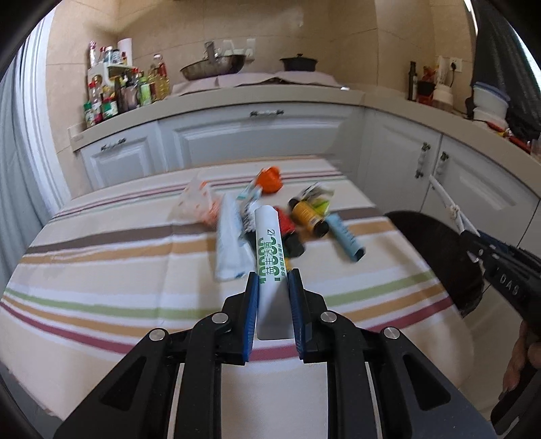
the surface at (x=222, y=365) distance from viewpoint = 12.9 cm.
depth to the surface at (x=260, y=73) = 64.2 cm.
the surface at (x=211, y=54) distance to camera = 54.4 cm.
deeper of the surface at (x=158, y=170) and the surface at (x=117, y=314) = The surface at (x=158, y=170).
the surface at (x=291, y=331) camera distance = 10.3 cm.
